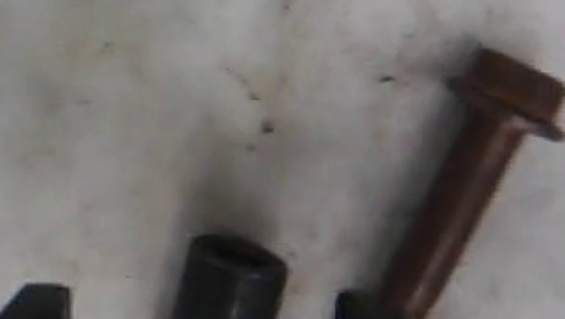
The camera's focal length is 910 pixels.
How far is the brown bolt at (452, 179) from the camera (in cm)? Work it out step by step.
Physical size ≈ 4.5 cm
Opposite edges: (387, 265), (536, 69)
Apparent size = sqrt((536 - 387)^2 + (265 - 69)^2) = 246 px
Distance from the camera = focal length * physical size / apparent size = 910 * 4.5 / 246 = 16.6 cm
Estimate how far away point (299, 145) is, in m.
0.167
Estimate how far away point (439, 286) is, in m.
0.161
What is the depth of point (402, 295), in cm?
16.1
